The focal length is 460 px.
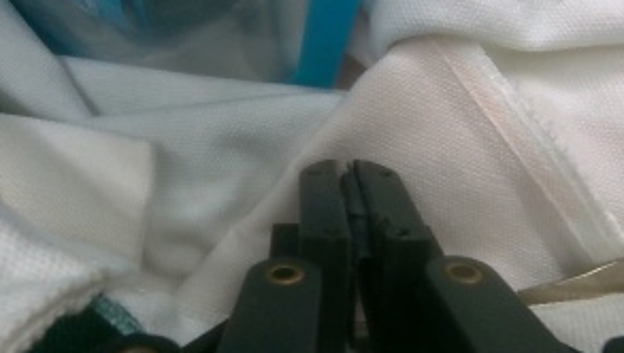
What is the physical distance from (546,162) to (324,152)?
0.052 metres

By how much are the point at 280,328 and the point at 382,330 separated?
27mm

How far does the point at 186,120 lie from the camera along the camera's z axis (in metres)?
0.131

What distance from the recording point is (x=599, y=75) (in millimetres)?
128

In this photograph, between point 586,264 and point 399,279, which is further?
point 586,264

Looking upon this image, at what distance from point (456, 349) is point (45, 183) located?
0.101 m

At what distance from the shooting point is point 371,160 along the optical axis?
0.117 meters

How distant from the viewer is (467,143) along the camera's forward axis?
113mm

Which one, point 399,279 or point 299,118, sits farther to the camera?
point 299,118

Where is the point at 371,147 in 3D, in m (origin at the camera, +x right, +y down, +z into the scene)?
(0.015, -0.007, 0.116)

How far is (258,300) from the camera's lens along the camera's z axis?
2.60 inches

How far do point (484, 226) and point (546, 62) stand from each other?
0.048 m

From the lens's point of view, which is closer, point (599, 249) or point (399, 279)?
point (399, 279)

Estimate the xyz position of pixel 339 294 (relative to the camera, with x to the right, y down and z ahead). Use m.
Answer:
(0.005, 0.021, 0.081)

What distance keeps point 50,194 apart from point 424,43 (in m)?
0.098

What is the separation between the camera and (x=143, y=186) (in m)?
0.120

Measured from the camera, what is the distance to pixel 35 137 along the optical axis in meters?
0.115

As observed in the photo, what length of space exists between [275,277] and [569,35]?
0.094 metres

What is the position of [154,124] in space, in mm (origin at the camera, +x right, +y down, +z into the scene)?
(-45, -15, 131)

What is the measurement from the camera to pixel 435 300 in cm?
6.8

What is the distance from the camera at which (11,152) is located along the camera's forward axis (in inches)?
4.36
